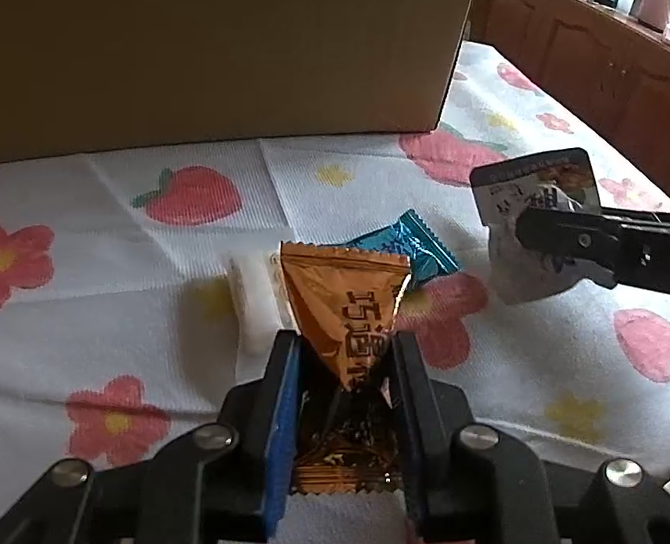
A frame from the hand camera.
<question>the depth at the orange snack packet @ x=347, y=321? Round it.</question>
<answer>about 12 cm</answer>
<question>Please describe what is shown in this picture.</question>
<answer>Black gripper jaws surround a shiny orange-brown packet on a table covered with a strawberry and flower patterned cloth, with other small packets and a cardboard box nearby.</answer>
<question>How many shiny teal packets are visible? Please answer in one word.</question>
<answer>One</answer>
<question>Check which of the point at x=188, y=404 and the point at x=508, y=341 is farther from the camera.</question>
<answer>the point at x=508, y=341</answer>
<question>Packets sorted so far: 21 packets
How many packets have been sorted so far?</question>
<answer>A total of 21 packets have been sorted so far.</answer>
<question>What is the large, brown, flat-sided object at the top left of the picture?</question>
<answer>A cardboard box</answer>
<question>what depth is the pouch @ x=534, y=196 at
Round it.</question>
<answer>about 20 cm</answer>
